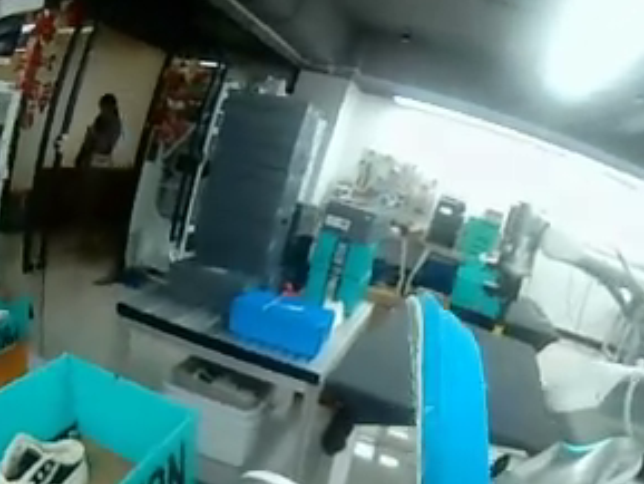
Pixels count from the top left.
The distance between the lens and pixel column 502, row 170 is 14.6 ft.
Seen from the camera, pixel column 477, row 197 lies at a depth of 14.9 ft.
The straight-line distance between pixel column 215, row 97 and pixel column 284, row 21 is 3.1 ft.
The depth of pixel column 524, row 179 is 14.4 ft.
